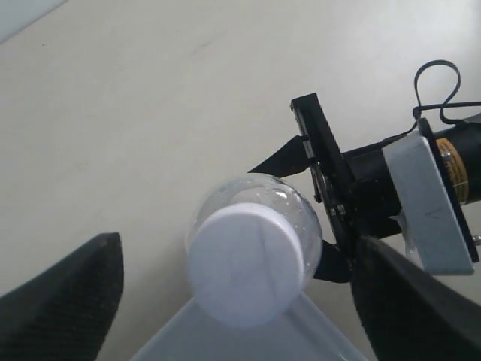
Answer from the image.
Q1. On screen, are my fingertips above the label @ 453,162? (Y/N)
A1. N.

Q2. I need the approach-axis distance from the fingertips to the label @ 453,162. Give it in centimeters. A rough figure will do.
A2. 12 centimeters.

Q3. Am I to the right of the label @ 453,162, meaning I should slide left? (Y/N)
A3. N.

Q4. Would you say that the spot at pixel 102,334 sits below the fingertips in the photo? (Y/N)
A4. Y.

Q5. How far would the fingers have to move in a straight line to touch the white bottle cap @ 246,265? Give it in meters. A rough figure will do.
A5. 0.01 meters.

